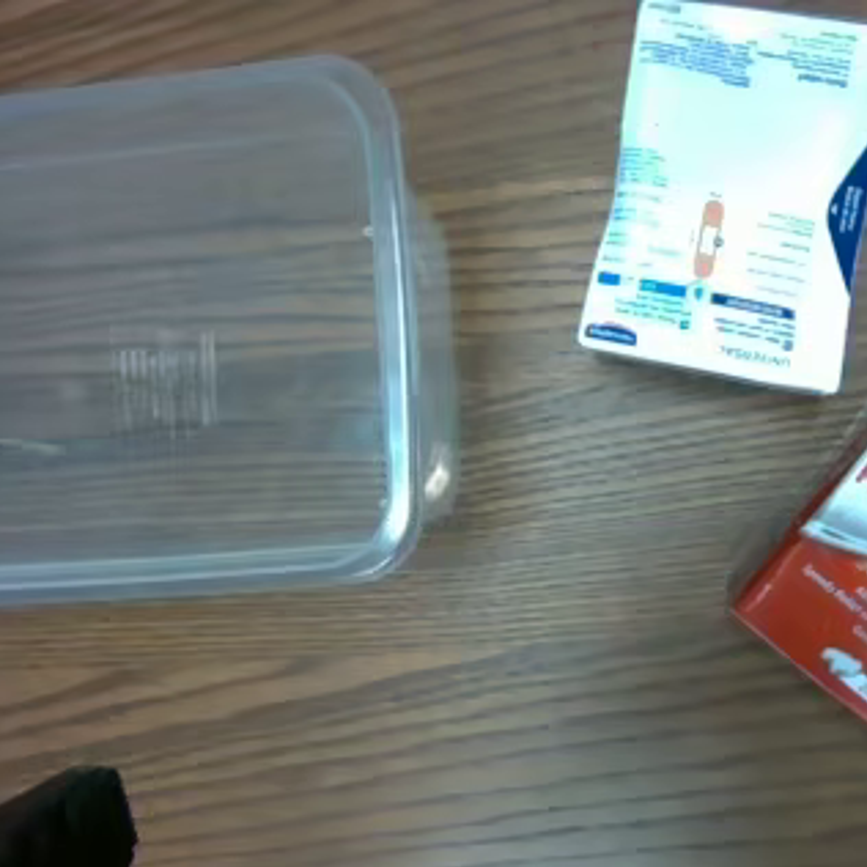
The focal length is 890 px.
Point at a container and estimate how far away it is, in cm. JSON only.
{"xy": [64, 311], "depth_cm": 33.9}
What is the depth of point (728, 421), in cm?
30.5
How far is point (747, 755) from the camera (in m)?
0.306
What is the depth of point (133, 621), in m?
0.339
